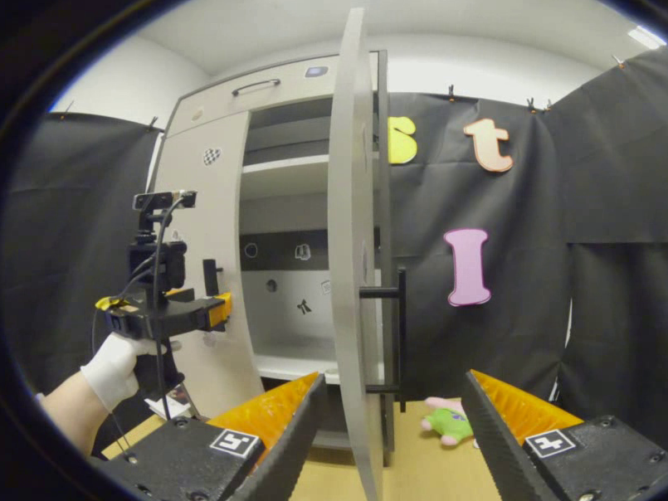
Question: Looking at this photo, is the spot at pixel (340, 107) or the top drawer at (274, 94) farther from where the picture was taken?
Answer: That's the top drawer at (274, 94).

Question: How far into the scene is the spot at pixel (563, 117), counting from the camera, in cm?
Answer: Roughly 68.4 cm.

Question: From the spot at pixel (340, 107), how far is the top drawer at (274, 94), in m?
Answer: Somewhere around 0.417 m.

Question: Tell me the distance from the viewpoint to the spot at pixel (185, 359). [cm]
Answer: It's about 51.6 cm away.

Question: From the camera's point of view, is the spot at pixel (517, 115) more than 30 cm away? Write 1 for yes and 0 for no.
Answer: 1

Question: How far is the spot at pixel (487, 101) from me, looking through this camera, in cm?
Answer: 89.9 cm or so.

